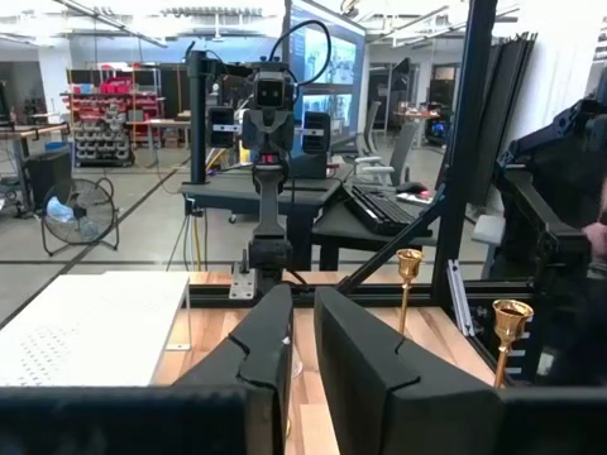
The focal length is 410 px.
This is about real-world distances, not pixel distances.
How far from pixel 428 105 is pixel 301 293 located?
141.99 inches

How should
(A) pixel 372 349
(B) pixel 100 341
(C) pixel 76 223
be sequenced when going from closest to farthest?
(A) pixel 372 349 < (B) pixel 100 341 < (C) pixel 76 223

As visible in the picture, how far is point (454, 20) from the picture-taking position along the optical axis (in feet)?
12.071

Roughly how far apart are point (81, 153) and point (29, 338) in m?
4.207

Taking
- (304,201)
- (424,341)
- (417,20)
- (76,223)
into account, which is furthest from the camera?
(417,20)

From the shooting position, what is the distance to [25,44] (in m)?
3.901

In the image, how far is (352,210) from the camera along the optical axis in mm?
1158

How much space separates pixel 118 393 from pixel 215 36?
4556mm

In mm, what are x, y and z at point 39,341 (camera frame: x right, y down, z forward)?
(-287, 125, 417)

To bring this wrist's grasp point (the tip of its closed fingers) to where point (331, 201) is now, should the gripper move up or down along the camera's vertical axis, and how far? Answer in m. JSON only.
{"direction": "up", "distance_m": 0.095}

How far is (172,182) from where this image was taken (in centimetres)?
384.2

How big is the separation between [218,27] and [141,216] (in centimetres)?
222.1

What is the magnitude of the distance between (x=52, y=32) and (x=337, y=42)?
408.5cm

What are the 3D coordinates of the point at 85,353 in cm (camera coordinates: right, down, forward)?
(-22.6, 13.1, 40.2)

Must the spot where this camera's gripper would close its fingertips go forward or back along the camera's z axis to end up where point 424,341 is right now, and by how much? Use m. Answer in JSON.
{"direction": "forward", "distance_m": 0.533}

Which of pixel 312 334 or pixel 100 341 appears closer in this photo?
pixel 100 341

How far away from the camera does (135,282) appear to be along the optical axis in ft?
1.759

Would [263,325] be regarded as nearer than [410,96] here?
Yes

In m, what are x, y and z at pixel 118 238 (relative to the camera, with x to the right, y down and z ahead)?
(-1.224, 0.071, 2.595)

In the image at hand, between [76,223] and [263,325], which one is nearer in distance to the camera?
[263,325]

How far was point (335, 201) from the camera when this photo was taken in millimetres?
1228

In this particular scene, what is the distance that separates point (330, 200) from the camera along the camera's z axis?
1.196 meters

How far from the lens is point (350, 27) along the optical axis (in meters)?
1.265

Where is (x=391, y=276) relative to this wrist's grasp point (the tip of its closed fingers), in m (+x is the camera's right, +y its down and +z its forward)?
(0.174, 0.078, 0.733)

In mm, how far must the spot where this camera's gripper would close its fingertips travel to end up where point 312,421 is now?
443

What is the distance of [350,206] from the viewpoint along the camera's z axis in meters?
1.174

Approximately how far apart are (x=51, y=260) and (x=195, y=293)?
2208mm
